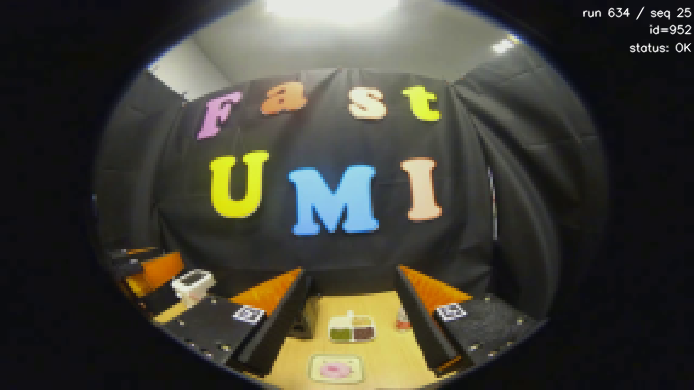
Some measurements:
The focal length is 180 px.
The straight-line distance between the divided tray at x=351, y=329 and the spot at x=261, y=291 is 53.5 cm.
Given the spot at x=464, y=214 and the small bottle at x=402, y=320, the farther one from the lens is the spot at x=464, y=214.
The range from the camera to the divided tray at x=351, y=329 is 42.0 cm.
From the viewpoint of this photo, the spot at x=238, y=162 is 62.5 cm away.
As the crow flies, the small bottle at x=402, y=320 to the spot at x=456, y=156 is 79.8 cm.
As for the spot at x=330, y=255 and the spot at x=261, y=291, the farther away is the spot at x=330, y=255.
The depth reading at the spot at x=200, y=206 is 58.0 cm.
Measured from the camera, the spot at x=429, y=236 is 68.2 cm away.
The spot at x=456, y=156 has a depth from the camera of 69.4 cm.
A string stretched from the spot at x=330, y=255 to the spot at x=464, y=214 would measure 64.4 cm.
